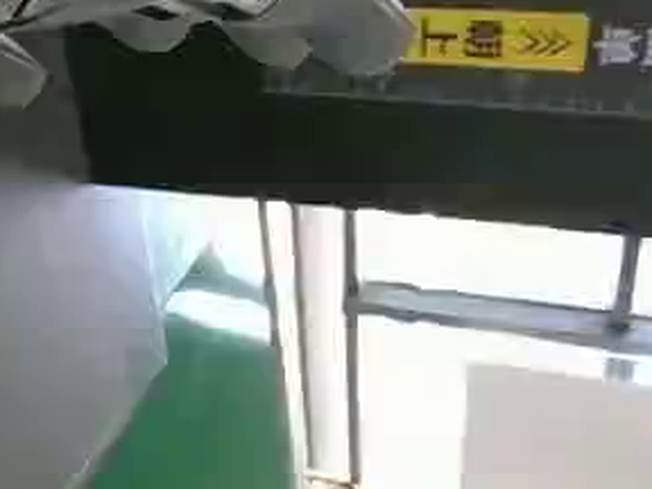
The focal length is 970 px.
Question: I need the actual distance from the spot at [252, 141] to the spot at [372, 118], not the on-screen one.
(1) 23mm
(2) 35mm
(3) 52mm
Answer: (3) 52mm

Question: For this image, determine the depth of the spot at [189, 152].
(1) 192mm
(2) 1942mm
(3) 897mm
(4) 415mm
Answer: (4) 415mm

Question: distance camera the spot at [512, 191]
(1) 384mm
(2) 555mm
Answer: (1) 384mm

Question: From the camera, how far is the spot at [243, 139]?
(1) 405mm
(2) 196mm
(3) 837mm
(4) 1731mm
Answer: (1) 405mm

